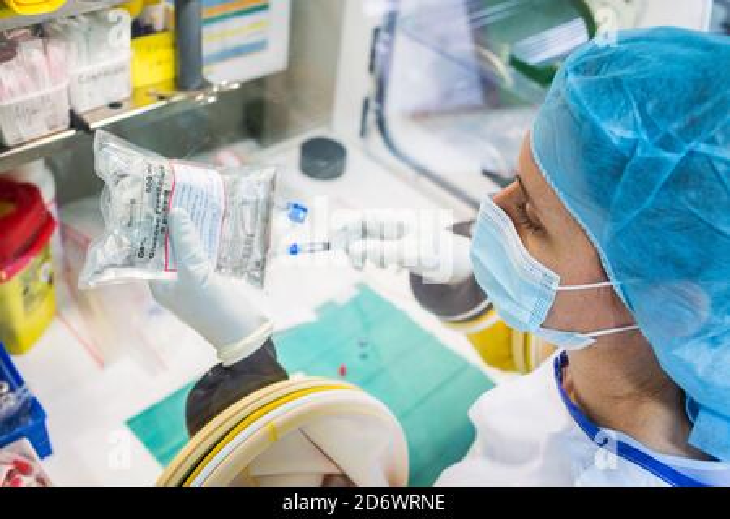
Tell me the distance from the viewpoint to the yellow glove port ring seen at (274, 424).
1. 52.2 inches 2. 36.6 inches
2
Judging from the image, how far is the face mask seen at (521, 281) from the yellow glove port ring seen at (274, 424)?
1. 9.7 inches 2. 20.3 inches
1
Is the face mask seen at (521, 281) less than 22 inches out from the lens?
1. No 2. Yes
1
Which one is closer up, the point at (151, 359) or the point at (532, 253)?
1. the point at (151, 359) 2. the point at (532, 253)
2
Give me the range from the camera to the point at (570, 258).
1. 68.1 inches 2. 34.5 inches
2
